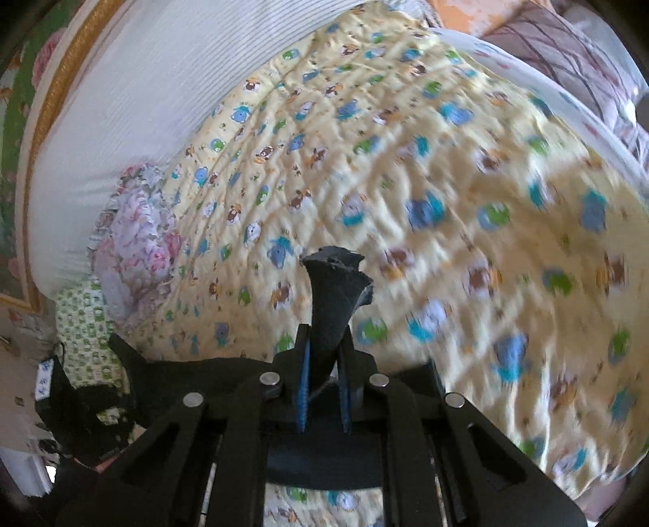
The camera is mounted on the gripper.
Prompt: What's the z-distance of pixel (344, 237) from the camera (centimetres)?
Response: About 22 centimetres from the camera.

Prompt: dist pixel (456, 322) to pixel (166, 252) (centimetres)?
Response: 49 centimetres

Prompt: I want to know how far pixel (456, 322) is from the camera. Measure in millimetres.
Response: It's roughly 156 millimetres from the lens.

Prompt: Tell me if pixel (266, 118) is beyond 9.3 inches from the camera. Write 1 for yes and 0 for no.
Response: 1

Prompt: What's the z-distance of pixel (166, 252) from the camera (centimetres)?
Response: Estimated at 42 centimetres.

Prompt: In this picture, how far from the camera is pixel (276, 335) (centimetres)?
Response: Close to 24 centimetres.

